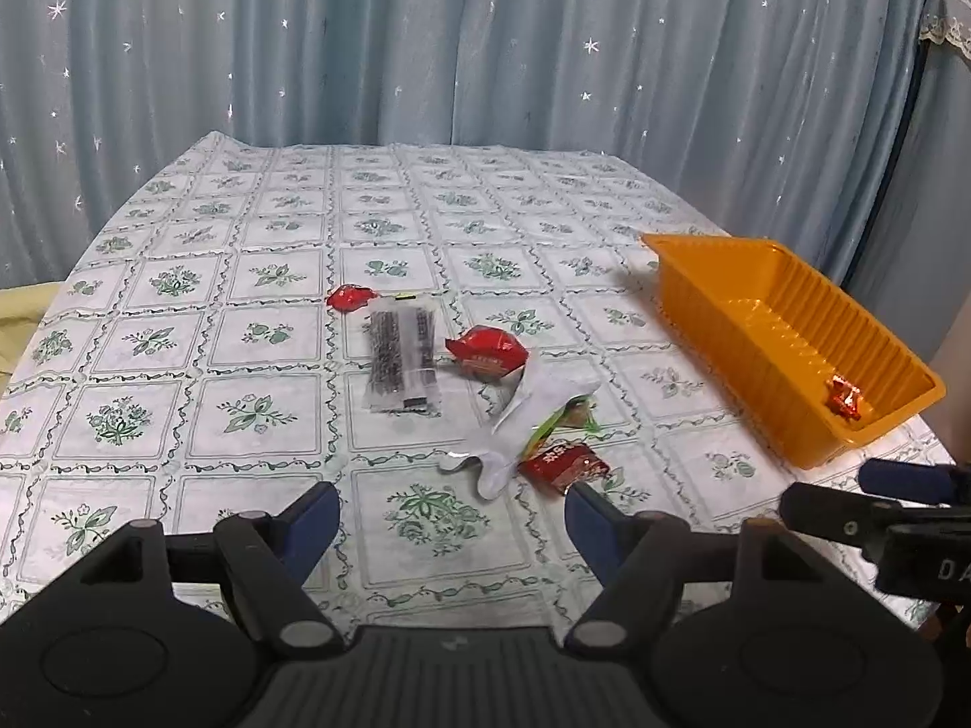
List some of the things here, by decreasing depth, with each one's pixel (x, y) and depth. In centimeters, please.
orange plastic basket: [776, 330], 44.2 cm
red wrapped candy: [347, 298], 39.3 cm
red wrapped candy: [845, 399], 33.8 cm
red wrapped candy: [484, 350], 31.7 cm
clear plastic packet: [403, 375], 31.2 cm
white plastic wrapper: [540, 393], 29.7 cm
red wrapped candy: [562, 464], 27.8 cm

